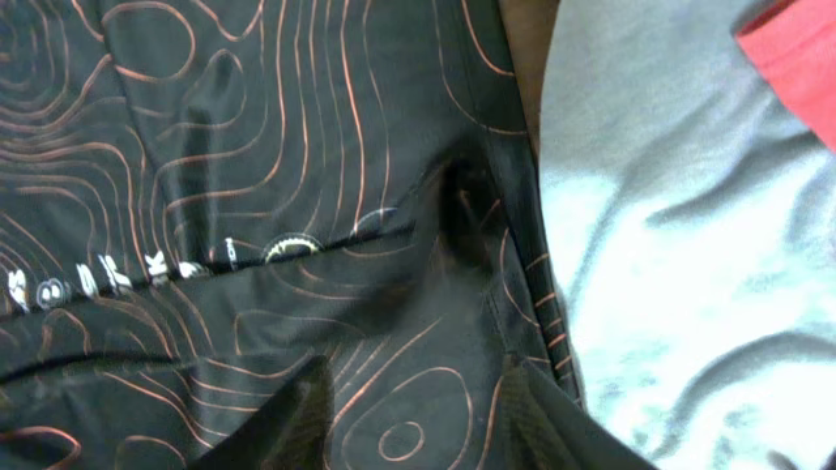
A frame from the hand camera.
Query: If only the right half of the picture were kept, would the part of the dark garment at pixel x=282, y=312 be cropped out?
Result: yes
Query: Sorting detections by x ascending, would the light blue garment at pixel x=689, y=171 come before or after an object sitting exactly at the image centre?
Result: after
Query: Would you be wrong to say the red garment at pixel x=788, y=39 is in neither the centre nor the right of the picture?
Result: yes
